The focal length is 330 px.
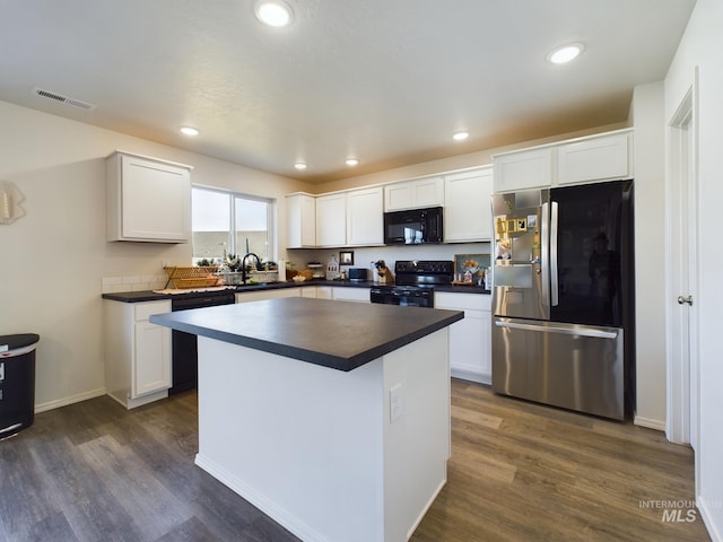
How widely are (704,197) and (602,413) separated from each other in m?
1.76

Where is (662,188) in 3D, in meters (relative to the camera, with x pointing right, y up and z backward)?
(2.11, 0.58, -2.28)

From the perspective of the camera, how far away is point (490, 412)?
2621 mm

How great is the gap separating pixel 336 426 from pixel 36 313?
2.94m

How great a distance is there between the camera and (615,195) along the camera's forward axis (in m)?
2.41

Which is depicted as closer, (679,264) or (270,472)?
(270,472)

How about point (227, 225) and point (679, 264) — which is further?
point (227, 225)

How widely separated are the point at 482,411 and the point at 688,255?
68.4 inches

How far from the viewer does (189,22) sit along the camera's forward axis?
1699mm

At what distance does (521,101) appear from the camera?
256 centimetres

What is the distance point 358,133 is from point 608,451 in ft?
10.4

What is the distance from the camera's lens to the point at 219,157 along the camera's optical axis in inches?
151

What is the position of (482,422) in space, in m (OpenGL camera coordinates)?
(0.92, -1.14, -2.45)

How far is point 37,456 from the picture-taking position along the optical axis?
2059mm

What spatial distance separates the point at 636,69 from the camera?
215 centimetres

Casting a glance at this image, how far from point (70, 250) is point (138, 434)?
5.72 feet

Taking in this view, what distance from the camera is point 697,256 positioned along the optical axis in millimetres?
1582

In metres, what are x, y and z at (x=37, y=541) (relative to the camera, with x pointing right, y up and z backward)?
(-1.42, -1.19, -1.43)

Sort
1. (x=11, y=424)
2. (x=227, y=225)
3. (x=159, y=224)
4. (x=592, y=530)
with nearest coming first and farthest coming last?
(x=592, y=530) < (x=11, y=424) < (x=159, y=224) < (x=227, y=225)

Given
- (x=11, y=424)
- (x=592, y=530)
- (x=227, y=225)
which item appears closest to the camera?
(x=592, y=530)

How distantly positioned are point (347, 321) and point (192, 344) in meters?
2.26

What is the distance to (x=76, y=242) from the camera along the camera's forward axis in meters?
2.90

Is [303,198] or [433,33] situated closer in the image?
[433,33]
